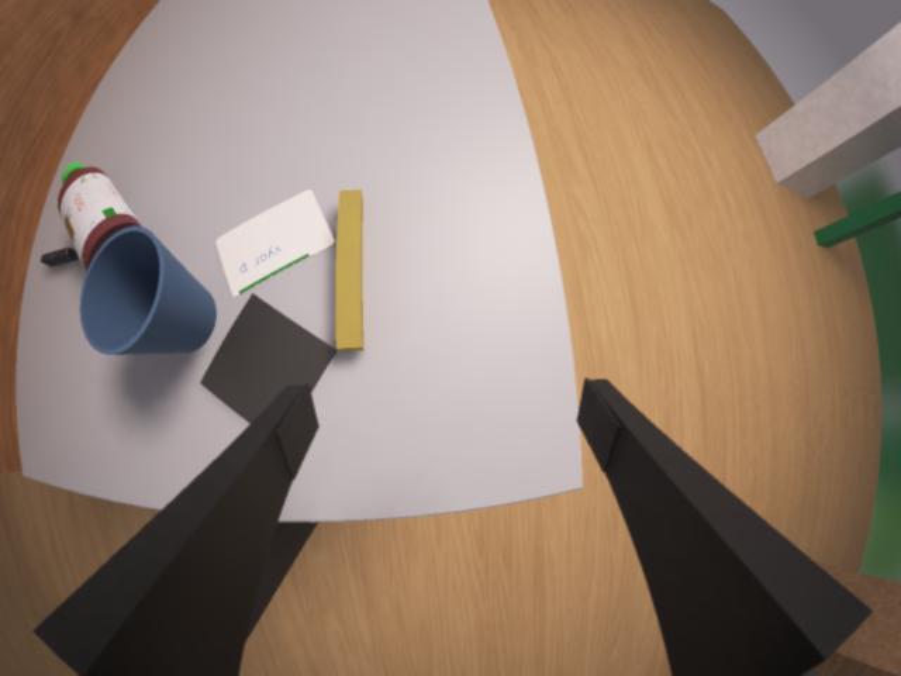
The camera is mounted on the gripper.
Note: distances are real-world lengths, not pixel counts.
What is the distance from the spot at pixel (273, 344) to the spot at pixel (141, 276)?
4 inches.
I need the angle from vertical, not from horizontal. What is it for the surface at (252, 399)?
90°.
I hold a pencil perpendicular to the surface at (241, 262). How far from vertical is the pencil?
0°.
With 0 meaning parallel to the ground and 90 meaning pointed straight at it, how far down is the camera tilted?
78°.
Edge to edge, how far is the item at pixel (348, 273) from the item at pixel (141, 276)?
4 inches.
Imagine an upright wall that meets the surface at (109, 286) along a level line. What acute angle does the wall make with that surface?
8°.
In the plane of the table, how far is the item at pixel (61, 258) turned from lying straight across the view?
2°.
